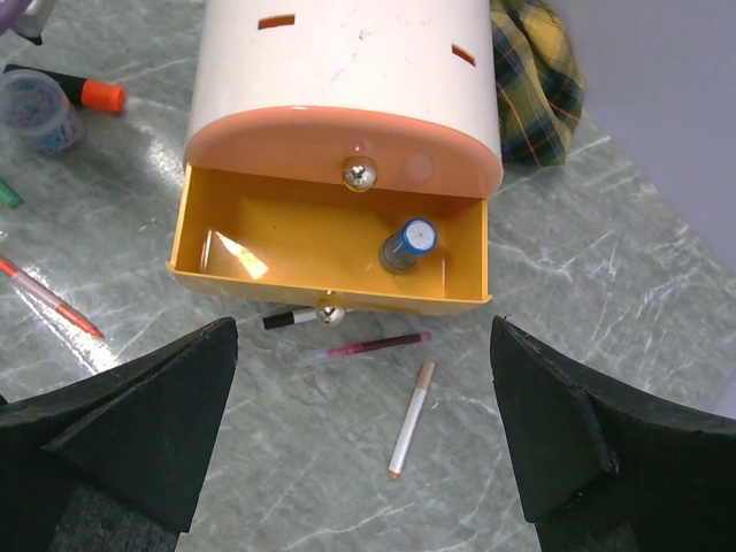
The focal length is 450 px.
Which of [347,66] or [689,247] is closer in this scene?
[347,66]

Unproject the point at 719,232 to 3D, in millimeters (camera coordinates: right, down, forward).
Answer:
(449, -54, 587)

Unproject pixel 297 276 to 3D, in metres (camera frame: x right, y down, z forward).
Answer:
(-0.066, 0.002, 0.373)

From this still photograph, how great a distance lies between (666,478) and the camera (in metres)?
0.06

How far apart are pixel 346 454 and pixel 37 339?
307 mm

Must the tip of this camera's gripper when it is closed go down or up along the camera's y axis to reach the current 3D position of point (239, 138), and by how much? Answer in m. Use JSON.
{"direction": "up", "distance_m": 0.097}

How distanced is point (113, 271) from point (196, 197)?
0.19 metres

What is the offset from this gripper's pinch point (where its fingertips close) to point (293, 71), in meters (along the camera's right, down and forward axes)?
(-0.040, -0.129, 0.097)

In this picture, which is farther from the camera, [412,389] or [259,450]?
[412,389]

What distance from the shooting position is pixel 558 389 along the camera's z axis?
0.299 feet

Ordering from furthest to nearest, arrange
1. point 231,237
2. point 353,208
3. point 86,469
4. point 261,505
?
point 261,505, point 353,208, point 231,237, point 86,469

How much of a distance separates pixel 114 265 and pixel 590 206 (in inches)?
21.71

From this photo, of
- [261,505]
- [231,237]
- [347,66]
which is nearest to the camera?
[347,66]

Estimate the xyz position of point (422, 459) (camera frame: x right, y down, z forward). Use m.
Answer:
(0.047, 0.193, 0.468)

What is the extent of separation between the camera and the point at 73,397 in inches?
3.29

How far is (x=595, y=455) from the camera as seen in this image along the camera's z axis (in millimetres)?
75

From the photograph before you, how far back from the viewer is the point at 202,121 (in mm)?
264

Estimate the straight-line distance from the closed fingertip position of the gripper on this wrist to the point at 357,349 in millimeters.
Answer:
323

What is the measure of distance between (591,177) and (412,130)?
0.42m

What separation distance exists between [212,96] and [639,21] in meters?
0.48

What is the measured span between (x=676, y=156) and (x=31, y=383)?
2.444 ft

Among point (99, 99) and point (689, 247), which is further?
point (689, 247)

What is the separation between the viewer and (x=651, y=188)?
1.984 feet

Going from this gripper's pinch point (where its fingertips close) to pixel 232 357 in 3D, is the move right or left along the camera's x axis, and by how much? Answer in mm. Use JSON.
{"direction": "left", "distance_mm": 42}

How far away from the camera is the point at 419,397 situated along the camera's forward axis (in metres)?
0.47

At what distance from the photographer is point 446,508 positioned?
0.46m

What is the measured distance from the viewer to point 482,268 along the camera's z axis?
33.4 cm
